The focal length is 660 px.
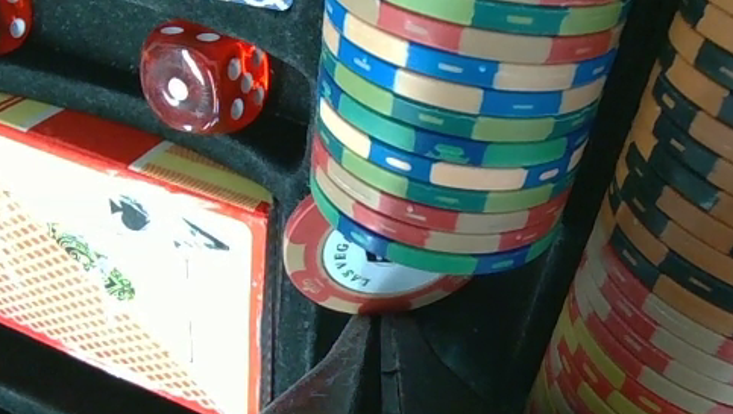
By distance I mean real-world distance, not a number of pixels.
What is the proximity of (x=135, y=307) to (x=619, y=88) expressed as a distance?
114 millimetres

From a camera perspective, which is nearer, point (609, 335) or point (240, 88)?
point (609, 335)

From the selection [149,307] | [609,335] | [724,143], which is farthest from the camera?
[149,307]

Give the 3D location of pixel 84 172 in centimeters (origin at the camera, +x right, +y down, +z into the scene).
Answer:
(-5.7, -0.7, 13.5)

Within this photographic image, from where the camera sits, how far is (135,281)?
0.147 m

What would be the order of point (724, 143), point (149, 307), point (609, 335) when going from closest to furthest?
point (724, 143) < point (609, 335) < point (149, 307)

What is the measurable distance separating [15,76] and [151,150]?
1.42 inches

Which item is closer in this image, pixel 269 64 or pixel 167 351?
pixel 269 64

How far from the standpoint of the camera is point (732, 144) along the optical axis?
69mm

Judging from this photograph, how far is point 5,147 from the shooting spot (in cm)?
14.1

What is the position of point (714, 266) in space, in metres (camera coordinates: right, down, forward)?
(0.041, 0.007, 0.074)

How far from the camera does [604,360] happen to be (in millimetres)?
91

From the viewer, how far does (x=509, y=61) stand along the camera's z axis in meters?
0.075

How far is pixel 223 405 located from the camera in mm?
156

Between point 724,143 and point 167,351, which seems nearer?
point 724,143

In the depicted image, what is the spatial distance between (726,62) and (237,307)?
0.102 metres

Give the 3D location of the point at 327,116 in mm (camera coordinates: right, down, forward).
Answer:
(-5, -12, 92)

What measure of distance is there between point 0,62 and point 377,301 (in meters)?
0.095

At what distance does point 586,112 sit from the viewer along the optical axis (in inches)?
3.33

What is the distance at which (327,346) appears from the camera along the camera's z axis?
0.143 m

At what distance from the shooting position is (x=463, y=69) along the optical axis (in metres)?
0.076

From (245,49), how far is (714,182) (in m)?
0.083

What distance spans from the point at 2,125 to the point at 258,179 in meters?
0.058
